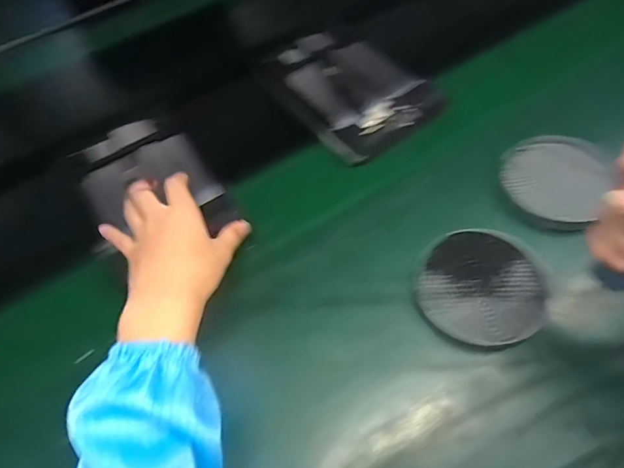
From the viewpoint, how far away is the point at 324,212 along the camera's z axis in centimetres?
47.6

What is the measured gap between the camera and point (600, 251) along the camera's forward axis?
28.1cm

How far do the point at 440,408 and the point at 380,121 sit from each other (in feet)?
1.093

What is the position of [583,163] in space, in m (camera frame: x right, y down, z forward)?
(0.289, -0.075, 0.442)

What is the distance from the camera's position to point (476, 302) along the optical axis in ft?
1.253

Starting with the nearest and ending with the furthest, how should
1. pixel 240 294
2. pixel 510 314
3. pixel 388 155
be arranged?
pixel 510 314, pixel 240 294, pixel 388 155

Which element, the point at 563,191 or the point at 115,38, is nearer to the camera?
the point at 563,191

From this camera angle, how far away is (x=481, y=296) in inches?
15.14

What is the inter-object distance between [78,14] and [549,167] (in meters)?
0.939

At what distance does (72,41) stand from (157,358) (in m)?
0.898

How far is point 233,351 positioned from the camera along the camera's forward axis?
0.388 metres

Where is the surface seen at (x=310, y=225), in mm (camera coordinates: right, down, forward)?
(-2, -9, 463)

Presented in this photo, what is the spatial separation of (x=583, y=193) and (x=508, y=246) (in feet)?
0.425

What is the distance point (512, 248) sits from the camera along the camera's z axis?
15.56 inches

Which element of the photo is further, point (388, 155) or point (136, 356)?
point (388, 155)

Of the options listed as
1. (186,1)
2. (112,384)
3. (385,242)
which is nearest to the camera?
(112,384)

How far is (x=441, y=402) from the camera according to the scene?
352 millimetres

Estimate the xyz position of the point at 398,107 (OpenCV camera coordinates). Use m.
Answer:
(0.106, -0.155, 0.506)

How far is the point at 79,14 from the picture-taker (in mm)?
857

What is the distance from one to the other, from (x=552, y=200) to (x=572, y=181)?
27mm

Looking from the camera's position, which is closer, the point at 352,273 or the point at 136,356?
the point at 136,356

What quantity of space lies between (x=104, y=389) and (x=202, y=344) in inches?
5.16

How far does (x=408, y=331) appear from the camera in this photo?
408mm
